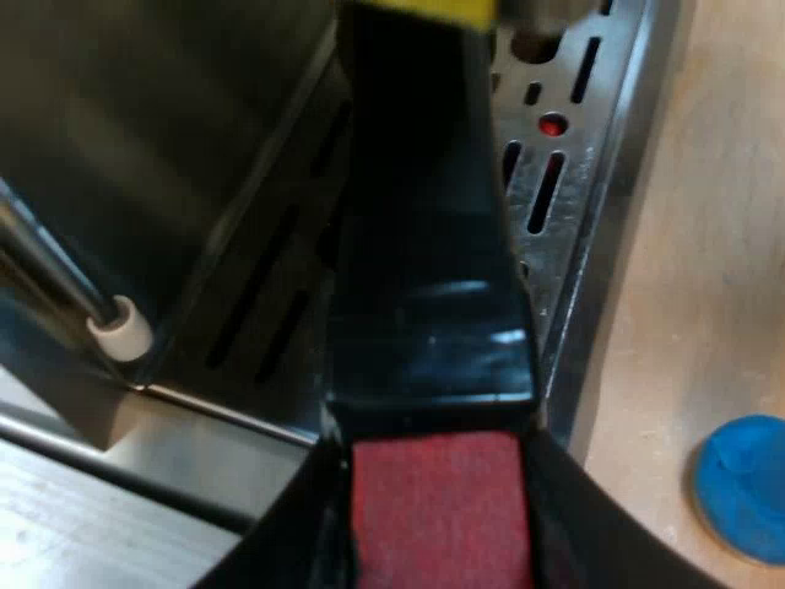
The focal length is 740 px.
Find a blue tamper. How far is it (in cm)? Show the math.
Pixel: (743, 484)
Opposite edges: (739, 419), (739, 550)
Apparent size = 550 - 419 = 131 px
Physical size ≈ 4.3 cm
Depth = focal length × physical size / apparent size = 740 × 4.3 / 131 = 24.3 cm
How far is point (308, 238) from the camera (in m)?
0.247
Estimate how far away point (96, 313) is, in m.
0.185
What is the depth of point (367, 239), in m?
0.101
